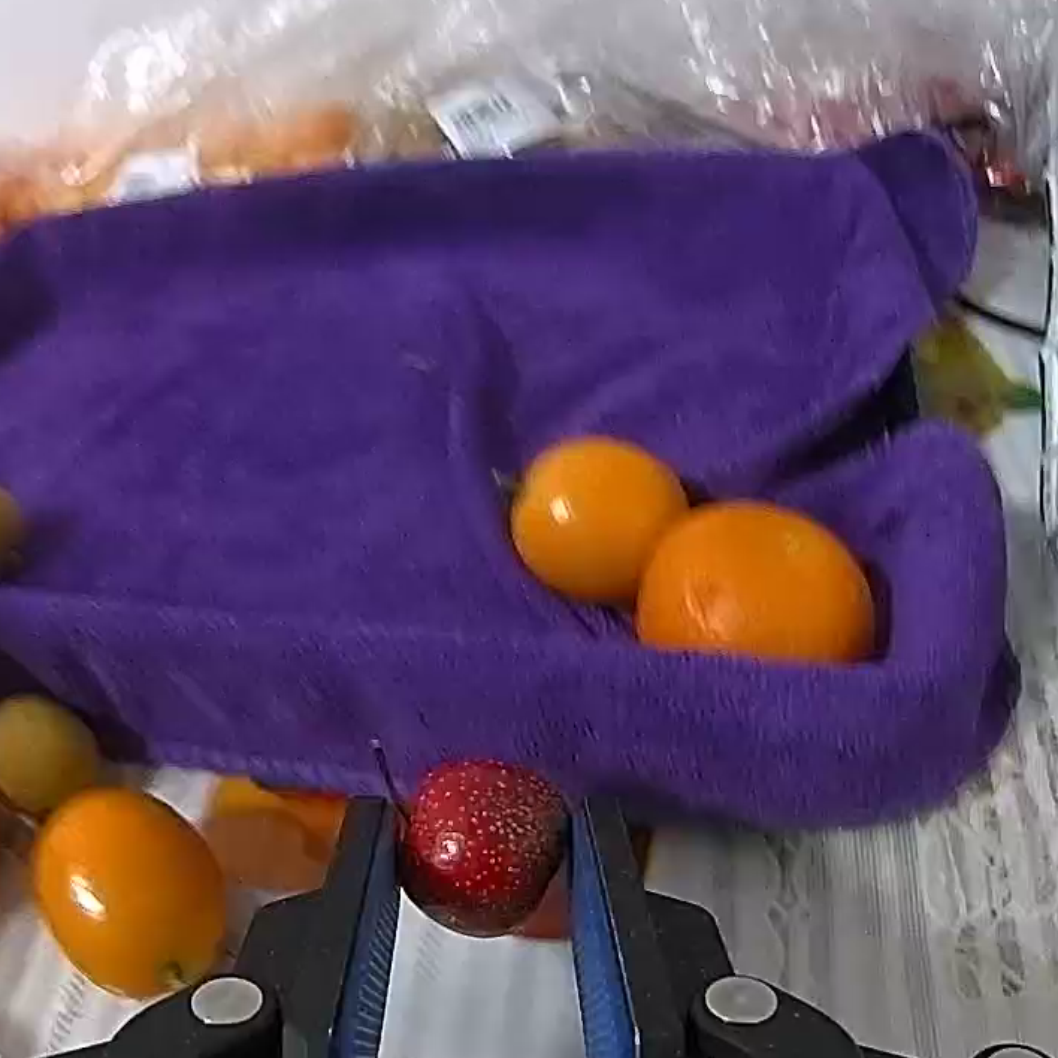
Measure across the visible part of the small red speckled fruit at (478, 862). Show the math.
Real size ≈ 2.2 cm
Opposite edges: (471, 935), (489, 763)
Apparent size = √((489 - 471)² + (935 - 763)²) = 173 px
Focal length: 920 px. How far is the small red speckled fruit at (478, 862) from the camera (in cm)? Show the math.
Distance from the camera = focal length × real size / apparent size = 920 × 2.2 / 173 = 11.7 cm
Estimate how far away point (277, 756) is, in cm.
16.2
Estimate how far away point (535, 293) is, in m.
0.27
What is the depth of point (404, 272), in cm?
29.4
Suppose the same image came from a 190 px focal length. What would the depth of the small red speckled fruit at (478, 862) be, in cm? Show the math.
Distance from the camera = focal length × real size / apparent size = 190 × 2.2 / 173 = 2.4 cm
